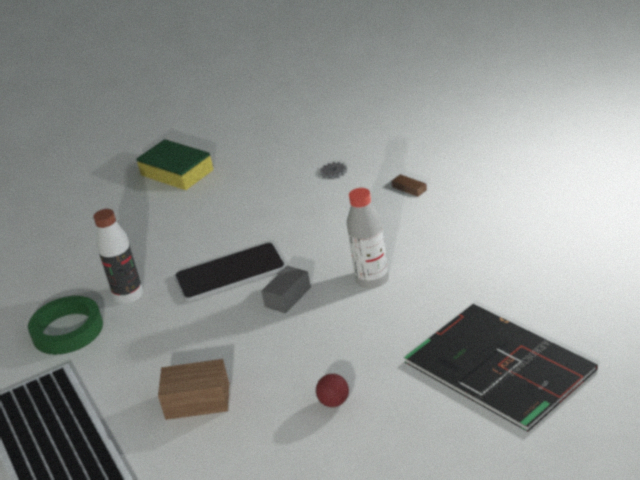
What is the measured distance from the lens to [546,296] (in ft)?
5.131

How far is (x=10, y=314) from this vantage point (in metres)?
1.715

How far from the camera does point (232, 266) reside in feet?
5.632

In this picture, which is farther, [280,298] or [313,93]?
[313,93]

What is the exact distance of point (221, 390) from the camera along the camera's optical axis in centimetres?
145.0

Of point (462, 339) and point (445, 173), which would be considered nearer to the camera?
point (462, 339)

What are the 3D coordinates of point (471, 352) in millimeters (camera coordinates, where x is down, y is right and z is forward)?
(146, 196, 1480)

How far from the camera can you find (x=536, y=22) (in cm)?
225.1

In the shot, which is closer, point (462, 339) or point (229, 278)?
point (462, 339)

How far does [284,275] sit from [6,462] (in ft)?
1.507

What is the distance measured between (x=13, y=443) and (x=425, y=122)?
91.5cm

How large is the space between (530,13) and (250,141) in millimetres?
662

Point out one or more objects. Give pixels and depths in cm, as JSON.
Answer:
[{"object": "block", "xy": [286, 289], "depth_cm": 161.1}, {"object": "book", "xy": [501, 366], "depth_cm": 145.0}]

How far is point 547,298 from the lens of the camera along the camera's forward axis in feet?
5.118

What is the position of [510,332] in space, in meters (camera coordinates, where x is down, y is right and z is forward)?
(0.121, 0.250, 1.501)

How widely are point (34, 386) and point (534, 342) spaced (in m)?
0.669

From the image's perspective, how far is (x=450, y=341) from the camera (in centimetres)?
150.4

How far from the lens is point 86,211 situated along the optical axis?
6.310 feet
